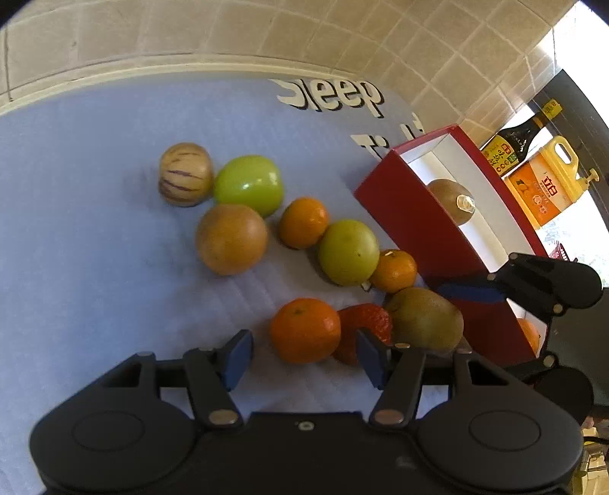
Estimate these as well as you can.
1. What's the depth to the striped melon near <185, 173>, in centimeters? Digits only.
16.4
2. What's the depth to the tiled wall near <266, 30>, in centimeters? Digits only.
25.1
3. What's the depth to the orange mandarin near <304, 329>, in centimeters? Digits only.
14.7
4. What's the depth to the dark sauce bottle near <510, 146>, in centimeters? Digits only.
45.6
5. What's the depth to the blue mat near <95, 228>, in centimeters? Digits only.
14.4
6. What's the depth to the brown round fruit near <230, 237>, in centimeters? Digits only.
15.3
